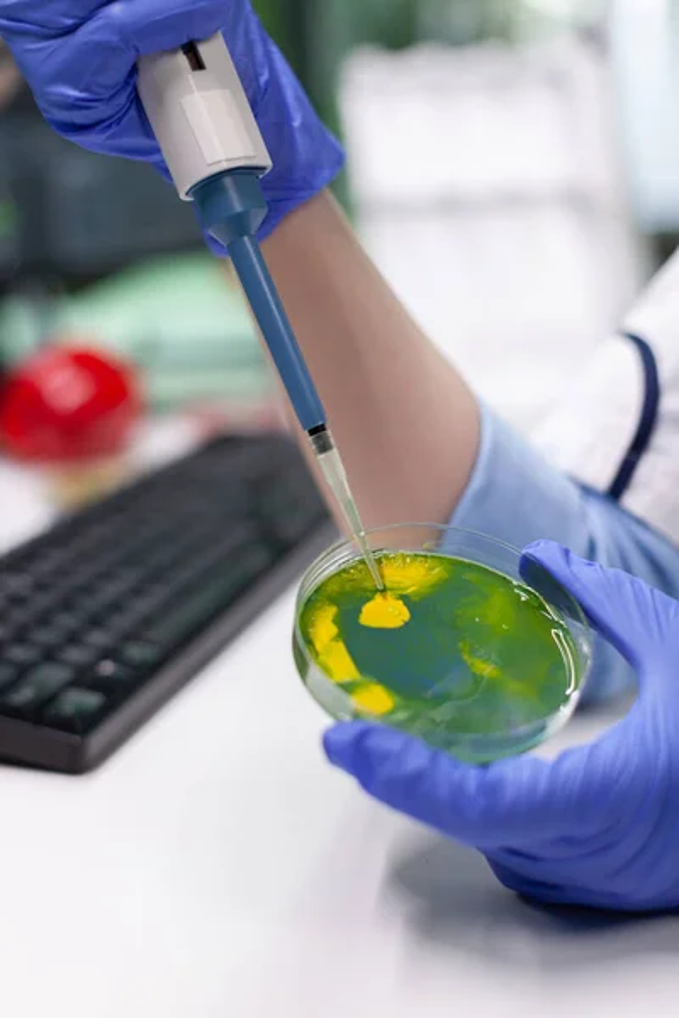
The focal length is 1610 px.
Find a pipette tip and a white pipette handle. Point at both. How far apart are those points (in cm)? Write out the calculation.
Pipette tip: pixel (345, 497), depth ≈ 46.0 cm
White pipette handle: pixel (201, 114), depth ≈ 44.3 cm
Difference in the image plane ≈ 11.3 cm
Depth difference = 46.0 - 44.3 = 1.7 cm
Straight-line distance = √(difference in the image plane² + depth difference²) = √(11.3² + 1.7²) = 11.4 cm
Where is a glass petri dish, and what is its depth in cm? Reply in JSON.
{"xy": [443, 640], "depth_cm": 43.0}
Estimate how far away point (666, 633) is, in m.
0.45
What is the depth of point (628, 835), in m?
0.42
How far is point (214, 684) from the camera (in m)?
0.58
